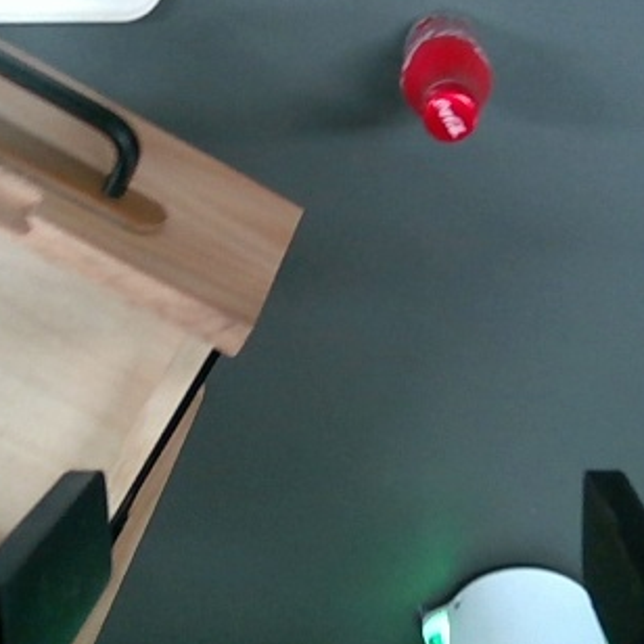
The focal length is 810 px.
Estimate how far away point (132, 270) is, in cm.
25.4
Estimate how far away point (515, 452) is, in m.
0.707
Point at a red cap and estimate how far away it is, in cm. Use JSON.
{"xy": [450, 113], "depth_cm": 40.3}
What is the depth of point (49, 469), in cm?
38.2
